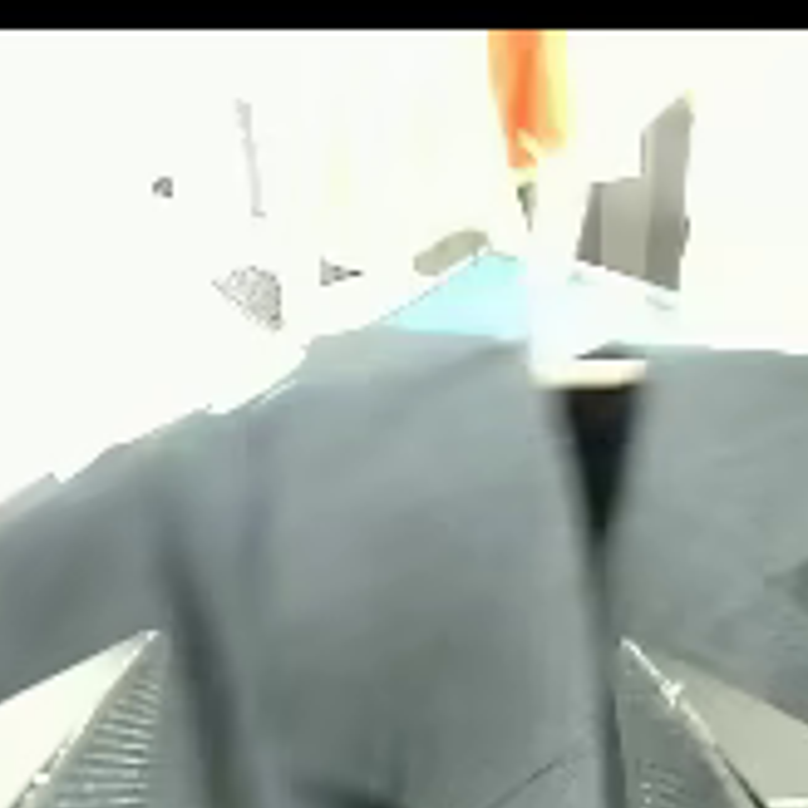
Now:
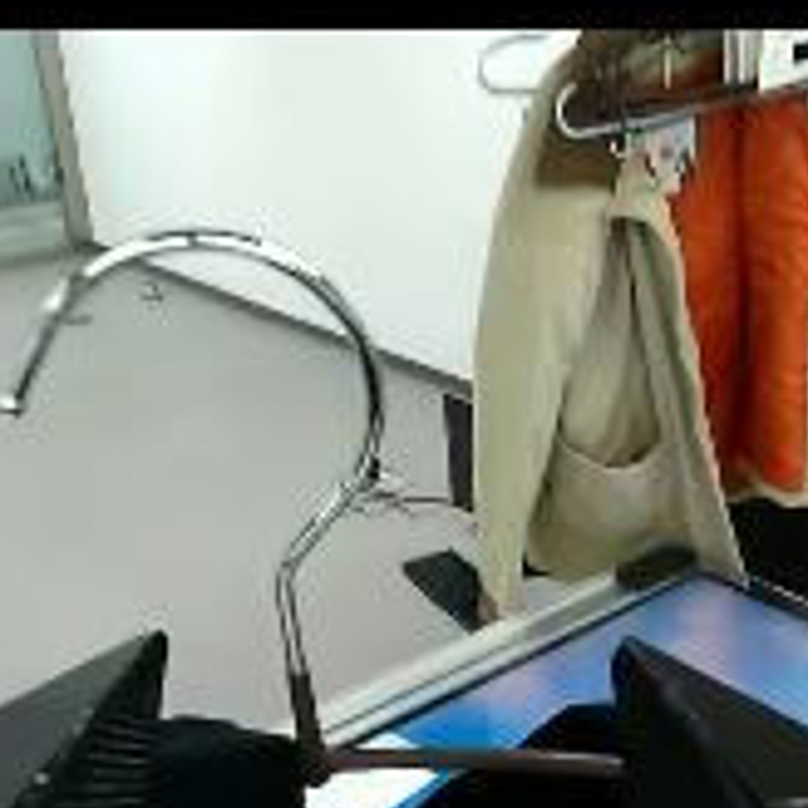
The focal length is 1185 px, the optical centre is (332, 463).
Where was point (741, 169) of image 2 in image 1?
out of view
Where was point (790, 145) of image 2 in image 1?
out of view
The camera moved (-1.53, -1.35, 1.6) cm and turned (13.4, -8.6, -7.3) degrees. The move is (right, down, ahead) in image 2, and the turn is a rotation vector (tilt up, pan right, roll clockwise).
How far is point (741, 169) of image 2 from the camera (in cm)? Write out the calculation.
Same point in image 1: out of view, so can't triangulate
Depth by eye ≈ 120.4 cm
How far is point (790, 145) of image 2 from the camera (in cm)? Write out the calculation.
Same point in image 1: out of view, so can't triangulate
Depth by eye ≈ 115.4 cm
